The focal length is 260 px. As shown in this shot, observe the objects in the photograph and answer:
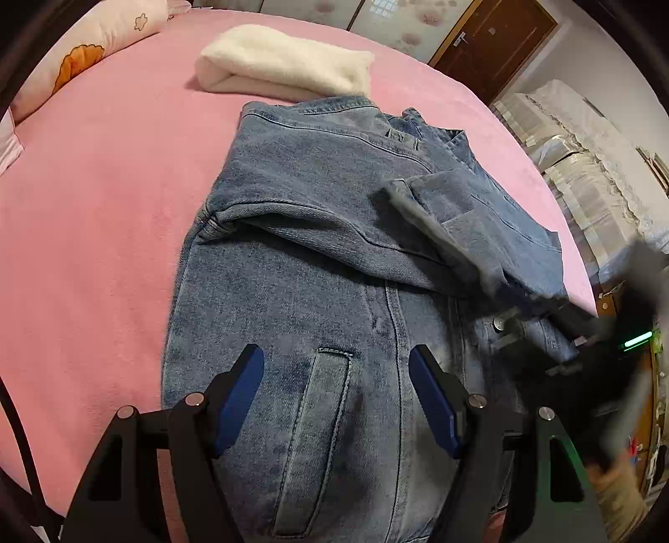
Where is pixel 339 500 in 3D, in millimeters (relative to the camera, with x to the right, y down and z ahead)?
(3, 132, 115)

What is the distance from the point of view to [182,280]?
0.14m

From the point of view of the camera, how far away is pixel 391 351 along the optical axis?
6.78 inches

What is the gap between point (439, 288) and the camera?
0.692 feet

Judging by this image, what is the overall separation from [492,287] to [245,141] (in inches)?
10.05

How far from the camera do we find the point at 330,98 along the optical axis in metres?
0.28

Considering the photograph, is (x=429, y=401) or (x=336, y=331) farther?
(x=336, y=331)

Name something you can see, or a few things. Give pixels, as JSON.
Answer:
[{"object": "bed", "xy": [105, 201]}]

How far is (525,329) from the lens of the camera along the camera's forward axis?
0.24 metres

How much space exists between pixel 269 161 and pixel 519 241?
14.62 inches

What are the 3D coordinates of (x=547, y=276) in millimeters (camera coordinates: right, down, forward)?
(357, -11, 326)

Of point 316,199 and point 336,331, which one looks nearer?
point 336,331

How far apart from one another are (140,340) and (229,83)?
336mm

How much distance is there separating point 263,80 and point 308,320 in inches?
12.75

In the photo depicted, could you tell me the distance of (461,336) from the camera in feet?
0.68

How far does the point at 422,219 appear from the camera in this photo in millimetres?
209

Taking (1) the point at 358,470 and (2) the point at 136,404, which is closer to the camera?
(2) the point at 136,404

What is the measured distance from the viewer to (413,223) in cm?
21.5
